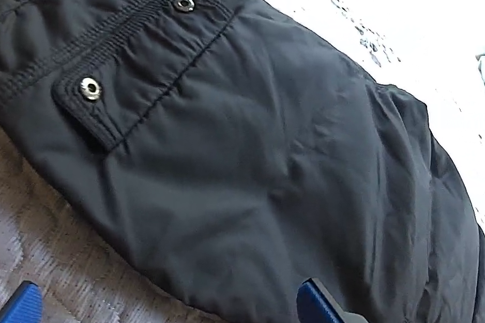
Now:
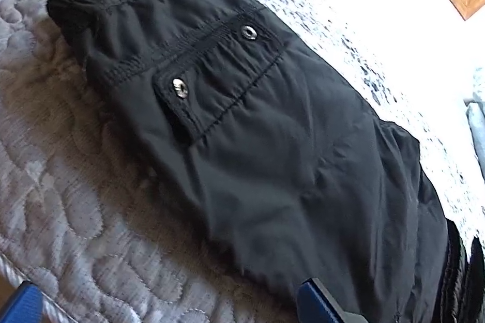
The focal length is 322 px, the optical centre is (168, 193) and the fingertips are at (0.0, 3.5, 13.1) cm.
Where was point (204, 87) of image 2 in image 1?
[126, 80]
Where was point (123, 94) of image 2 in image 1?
[12, 111]
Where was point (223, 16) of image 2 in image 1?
out of view
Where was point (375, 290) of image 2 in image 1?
[373, 300]
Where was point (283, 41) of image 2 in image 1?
[234, 5]
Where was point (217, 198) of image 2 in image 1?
[141, 216]
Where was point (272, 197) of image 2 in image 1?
[226, 201]
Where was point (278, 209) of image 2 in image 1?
[234, 216]
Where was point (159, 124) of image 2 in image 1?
[62, 137]
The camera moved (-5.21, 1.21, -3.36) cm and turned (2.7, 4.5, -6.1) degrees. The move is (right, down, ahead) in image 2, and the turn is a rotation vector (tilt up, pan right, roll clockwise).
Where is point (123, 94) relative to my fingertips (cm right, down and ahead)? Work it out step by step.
Same point in image 1: (12, 111)
Lens distortion: too large to triangulate
Depth ≈ 15.9 cm
Right of the camera ≈ -2.3 cm
Down from the camera ≈ -5.1 cm
Offset = (right, down, depth) - fingertips = (-2.3, -5.1, 15.9) - (0.0, 3.5, 13.1) = (-2.3, -8.6, 2.8) cm
Would closing now pinch that exact spot? no
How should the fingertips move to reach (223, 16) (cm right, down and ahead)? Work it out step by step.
Same point in image 1: out of view, so can't triangulate
Depth ≈ 21.2 cm
Right of the camera ≈ 4.1 cm
Down from the camera ≈ -13.2 cm
Offset = (right, down, depth) - fingertips = (4.1, -13.2, 21.2) - (0.0, 3.5, 13.1) = (4.1, -16.7, 8.1) cm
Would closing now pinch that exact spot? no
